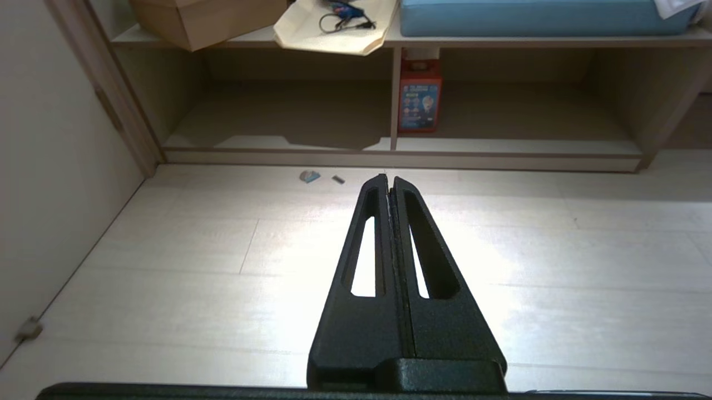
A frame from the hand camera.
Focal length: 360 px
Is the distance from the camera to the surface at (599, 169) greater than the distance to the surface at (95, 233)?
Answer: Yes.
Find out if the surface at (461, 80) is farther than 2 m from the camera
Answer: No.
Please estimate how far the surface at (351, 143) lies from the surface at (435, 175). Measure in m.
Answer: 0.296 m.
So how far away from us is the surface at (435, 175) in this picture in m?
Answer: 1.182 m.
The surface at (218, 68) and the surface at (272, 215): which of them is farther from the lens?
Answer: The surface at (218, 68).
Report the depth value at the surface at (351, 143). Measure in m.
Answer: 1.200 m.
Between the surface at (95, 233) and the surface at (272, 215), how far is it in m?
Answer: 0.492 m.
